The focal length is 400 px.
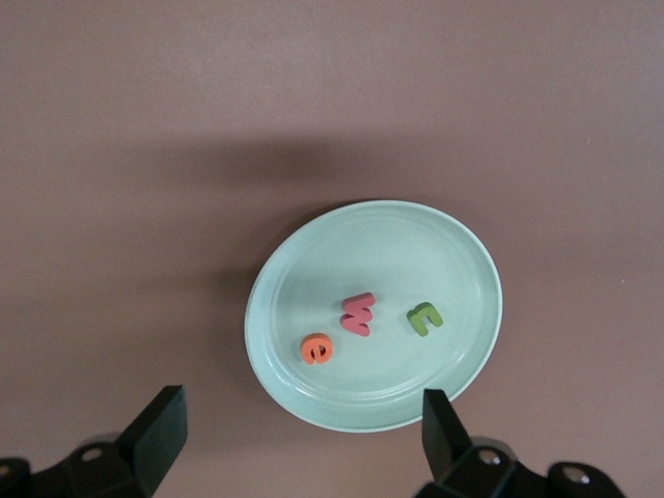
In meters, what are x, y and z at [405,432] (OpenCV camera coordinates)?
(0.066, 0.170, 0.374)

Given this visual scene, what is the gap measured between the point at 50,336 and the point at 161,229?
0.126 meters

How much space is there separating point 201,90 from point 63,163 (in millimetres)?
106

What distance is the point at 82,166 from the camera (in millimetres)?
271

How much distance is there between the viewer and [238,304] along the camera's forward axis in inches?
12.42

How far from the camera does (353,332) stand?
32.2 cm

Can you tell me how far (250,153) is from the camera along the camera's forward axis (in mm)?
280

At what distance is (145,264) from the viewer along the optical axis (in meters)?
0.298

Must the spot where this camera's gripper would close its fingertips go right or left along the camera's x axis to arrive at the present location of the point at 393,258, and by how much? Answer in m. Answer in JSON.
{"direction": "right", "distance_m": 0.056}

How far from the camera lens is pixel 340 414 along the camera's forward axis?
33.8 centimetres

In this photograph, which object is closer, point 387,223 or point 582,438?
point 387,223

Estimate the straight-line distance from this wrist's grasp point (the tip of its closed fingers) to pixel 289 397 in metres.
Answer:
0.173

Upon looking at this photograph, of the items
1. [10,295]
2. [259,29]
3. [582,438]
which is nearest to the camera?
[259,29]

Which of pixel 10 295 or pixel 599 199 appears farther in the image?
pixel 599 199

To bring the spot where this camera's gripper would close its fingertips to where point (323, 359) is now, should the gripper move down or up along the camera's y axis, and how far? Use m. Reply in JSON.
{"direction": "down", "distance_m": 0.029}

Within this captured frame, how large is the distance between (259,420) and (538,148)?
32.1cm

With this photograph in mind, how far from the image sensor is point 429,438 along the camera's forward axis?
0.450 feet

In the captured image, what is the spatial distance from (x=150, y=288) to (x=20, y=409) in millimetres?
156

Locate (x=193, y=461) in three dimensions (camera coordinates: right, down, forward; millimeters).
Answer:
(-128, 191, 361)

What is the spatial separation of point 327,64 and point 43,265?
0.249 meters

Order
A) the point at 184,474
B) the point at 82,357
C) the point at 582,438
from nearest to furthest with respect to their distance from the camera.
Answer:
the point at 82,357, the point at 184,474, the point at 582,438

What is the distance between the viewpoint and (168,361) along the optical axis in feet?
1.069

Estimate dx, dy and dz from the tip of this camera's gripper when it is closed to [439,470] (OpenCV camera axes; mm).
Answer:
(43, 9, -40)

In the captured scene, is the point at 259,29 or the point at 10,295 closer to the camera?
the point at 259,29

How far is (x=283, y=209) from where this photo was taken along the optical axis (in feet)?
0.968

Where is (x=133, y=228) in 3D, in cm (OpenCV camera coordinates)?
(-14.5, -1.6, 28.8)

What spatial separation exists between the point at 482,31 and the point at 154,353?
34.2cm
